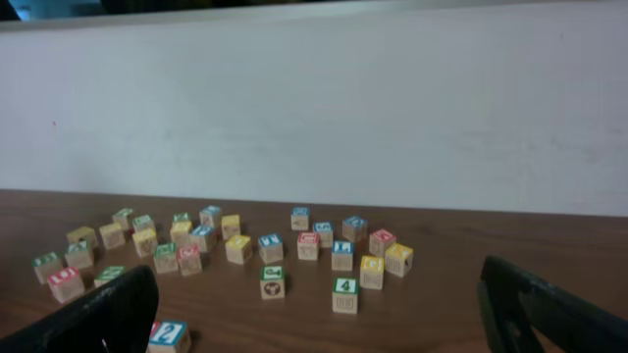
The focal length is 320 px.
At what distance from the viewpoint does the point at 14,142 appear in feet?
2.403

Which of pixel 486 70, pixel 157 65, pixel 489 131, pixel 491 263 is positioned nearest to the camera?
pixel 491 263

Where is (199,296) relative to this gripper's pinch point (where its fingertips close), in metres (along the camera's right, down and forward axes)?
(-0.148, 0.127, 0.328)

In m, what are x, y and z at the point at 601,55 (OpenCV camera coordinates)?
(0.458, -0.189, 0.497)

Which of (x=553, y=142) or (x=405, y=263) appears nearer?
(x=405, y=263)

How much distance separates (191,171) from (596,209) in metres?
0.798

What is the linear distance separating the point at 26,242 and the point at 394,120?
691 mm

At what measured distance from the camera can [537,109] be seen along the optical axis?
21.25 inches

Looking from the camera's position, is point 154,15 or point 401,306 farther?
point 154,15

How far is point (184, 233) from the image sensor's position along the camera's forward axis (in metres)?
0.521

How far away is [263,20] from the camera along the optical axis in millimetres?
556

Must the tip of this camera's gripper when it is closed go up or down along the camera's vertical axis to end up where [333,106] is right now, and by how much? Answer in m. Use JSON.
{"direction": "up", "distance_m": 0.162}

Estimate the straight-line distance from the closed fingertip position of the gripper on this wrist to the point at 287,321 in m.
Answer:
0.321

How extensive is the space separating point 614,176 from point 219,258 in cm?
69.8

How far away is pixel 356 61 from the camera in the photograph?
0.556 meters

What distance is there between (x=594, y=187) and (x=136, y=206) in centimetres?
89.5

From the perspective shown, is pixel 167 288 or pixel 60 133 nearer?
pixel 167 288

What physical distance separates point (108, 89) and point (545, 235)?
869 millimetres

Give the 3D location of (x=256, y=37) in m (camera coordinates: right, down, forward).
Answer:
(-0.097, -0.246, 0.567)

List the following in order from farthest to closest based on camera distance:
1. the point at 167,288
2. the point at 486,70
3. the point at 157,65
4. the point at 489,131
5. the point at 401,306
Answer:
the point at 157,65
the point at 489,131
the point at 486,70
the point at 167,288
the point at 401,306

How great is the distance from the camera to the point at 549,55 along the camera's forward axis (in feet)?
1.667

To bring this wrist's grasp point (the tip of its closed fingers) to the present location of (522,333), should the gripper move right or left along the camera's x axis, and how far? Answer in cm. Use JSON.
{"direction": "right", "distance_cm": 5.4}

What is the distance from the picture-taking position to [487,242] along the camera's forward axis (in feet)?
1.719

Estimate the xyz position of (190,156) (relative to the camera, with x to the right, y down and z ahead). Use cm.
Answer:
(-25.4, -3.9, 67.3)

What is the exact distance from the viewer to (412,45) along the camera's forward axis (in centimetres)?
53.4

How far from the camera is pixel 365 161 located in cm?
62.0

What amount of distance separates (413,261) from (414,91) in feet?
0.951
